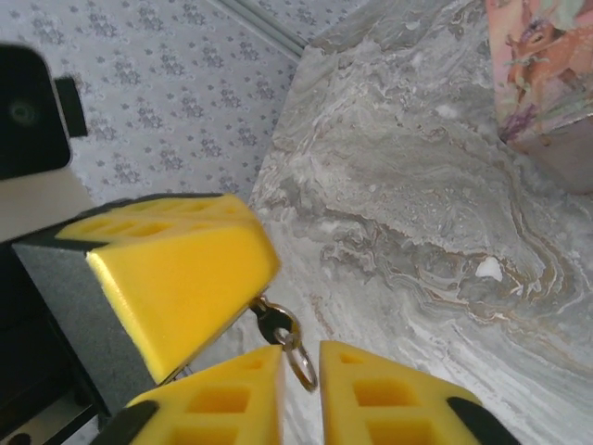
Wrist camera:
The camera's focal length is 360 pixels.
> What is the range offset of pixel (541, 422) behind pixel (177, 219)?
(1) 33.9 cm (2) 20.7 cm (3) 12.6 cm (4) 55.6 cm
(3) 12.6 cm
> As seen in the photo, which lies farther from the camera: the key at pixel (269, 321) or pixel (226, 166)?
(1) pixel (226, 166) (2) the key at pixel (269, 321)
(1) pixel (226, 166)
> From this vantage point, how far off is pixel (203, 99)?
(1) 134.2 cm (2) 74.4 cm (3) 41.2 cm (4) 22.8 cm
(2) 74.4 cm
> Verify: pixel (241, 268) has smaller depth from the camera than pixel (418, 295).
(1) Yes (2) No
(1) Yes
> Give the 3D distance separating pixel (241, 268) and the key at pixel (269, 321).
2.1 cm
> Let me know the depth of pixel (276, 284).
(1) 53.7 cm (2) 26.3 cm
(1) 53.7 cm
